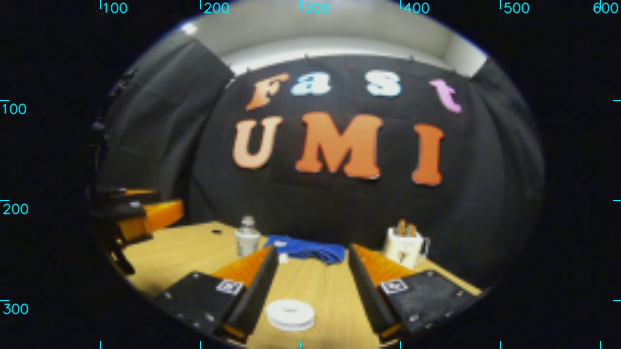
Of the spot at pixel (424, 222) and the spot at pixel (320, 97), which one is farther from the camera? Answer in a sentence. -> Between the spot at pixel (320, 97) and the spot at pixel (424, 222), the one lying at greater depth is the spot at pixel (320, 97).
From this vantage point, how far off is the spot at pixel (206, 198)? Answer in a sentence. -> From the lens, the spot at pixel (206, 198) is about 0.775 m away.
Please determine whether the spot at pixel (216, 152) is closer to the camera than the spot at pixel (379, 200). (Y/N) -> N
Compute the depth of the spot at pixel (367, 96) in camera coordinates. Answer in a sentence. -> From the viewpoint of this photo, the spot at pixel (367, 96) is 0.580 m away.
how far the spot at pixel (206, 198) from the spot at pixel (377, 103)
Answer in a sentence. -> The distance of the spot at pixel (206, 198) from the spot at pixel (377, 103) is about 1.076 m.
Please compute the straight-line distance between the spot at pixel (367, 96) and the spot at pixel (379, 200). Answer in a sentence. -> The distance of the spot at pixel (367, 96) from the spot at pixel (379, 200) is about 0.523 m.
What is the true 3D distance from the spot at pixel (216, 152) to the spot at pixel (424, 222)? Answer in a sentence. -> The real-world distance between the spot at pixel (216, 152) and the spot at pixel (424, 222) is approximately 1.142 m.
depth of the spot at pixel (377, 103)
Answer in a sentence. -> Relative to the camera, the spot at pixel (377, 103) sits at a depth of 0.560 m.
